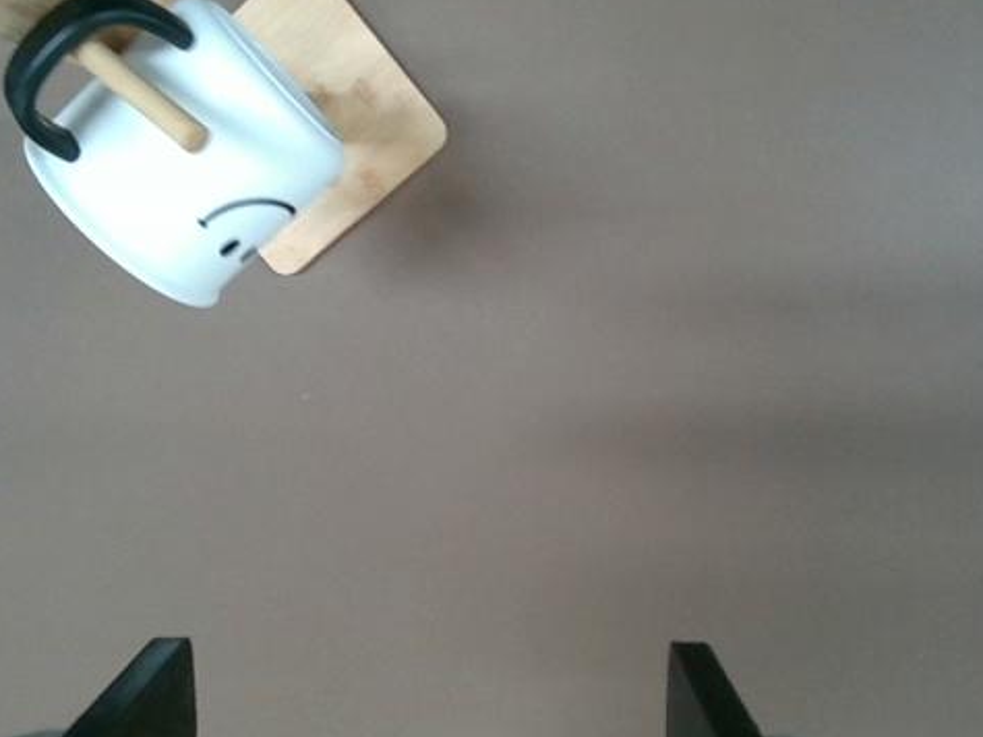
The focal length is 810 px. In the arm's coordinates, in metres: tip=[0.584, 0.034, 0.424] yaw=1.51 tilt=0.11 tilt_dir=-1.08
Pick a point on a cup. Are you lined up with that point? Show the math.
Cup: at (179, 216)
Spot straight below the gripper: (523, 381)
Error right in the image ≈ -0.109 m
Error up in the image ≈ 0.105 m
Image right, in the arm's axes = (cos(yaw), sin(yaw)) = (cos(1.51), sin(1.51)) = (0.061, 0.998)
Image up, in the arm's axes = (-sin(yaw), cos(yaw)) = (-0.998, 0.061)
Move = error right * image right + error up * image up = -0.109 * (0.061, 0.998) + 0.105 * (-0.998, 0.061) = (-0.111, -0.102) m
Goal = tip + move = (0.584, 0.034) + (-0.111, -0.102) = (0.473, -0.068) m
Distance to move = sqrt((-0.111)^2 + (-0.102)^2) = 0.151 m
Lined up (within 0.02 m)? 0.151 >= 0.02, so no
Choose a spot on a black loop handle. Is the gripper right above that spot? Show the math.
Black loop handle: at (100, 9)
Spot straight below the gripper: (523, 381)
Error right in the image ≈ -0.118 m
Error up in the image ≈ 0.169 m
Image right, in the arm's axes = (cos(yaw), sin(yaw)) = (cos(1.51), sin(1.51)) = (0.061, 0.998)
Image up, in the arm's axes = (-sin(yaw), cos(yaw)) = (-0.998, 0.061)
Move = error right * image right + error up * image up = -0.118 * (0.061, 0.998) + 0.169 * (-0.998, 0.061) = (-0.176, -0.107) m
Goal = tip + move = (0.584, 0.034) + (-0.176, -0.107) = (0.408, -0.073) m
Distance to move = sqrt((-0.176)^2 + (-0.107)^2) = 0.206 m
Lined up (within 0.02 m)? 0.206 >= 0.02, so no
